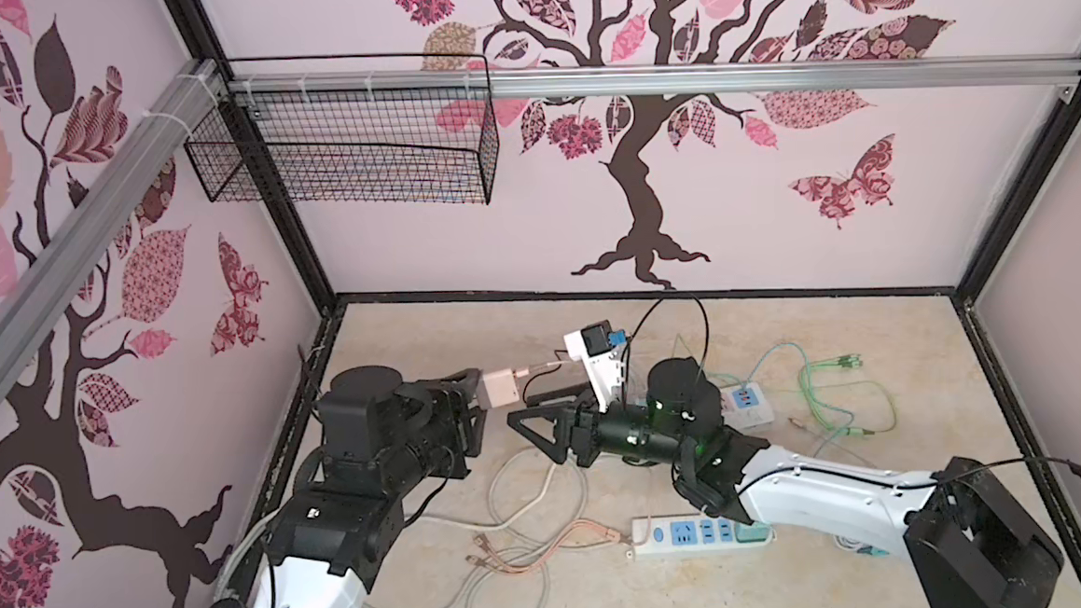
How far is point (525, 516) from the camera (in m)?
0.955
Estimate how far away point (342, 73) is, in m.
0.924
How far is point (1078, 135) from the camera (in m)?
0.994
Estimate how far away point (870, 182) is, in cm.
113.3
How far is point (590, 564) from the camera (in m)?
0.920
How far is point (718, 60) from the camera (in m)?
0.952
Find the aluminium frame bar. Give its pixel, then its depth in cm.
(175, 114), 81.1 cm
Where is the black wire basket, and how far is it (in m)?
(410, 129), 0.968 m
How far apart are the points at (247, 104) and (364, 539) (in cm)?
71.9
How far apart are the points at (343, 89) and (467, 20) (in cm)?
19.5
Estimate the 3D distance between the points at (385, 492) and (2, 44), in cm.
54.9
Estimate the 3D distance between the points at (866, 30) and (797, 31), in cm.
9.2
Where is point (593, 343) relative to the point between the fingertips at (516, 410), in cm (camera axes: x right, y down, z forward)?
8.9, -7.4, -5.0
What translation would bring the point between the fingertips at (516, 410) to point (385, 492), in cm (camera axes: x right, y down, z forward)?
-7.5, 5.1, -20.7
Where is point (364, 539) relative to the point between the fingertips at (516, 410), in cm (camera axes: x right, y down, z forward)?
-7.7, 7.8, -24.9
